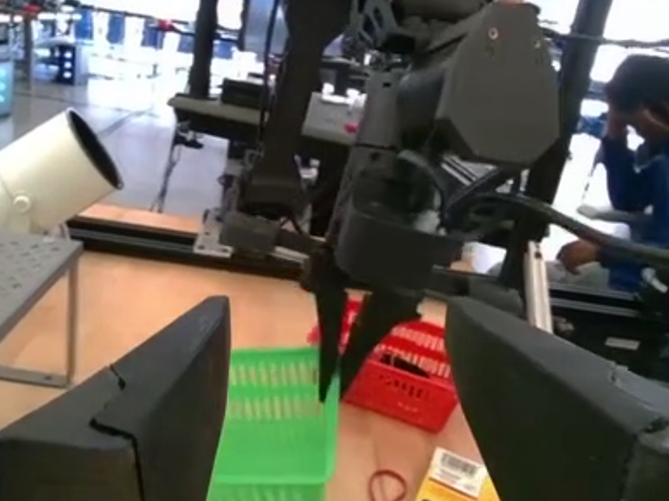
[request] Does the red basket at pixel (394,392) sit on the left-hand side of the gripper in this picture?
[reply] Nope
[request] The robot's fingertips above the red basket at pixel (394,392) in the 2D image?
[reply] Yep.
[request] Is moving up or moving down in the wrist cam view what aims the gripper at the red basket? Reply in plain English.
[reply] Down, toward the red basket.
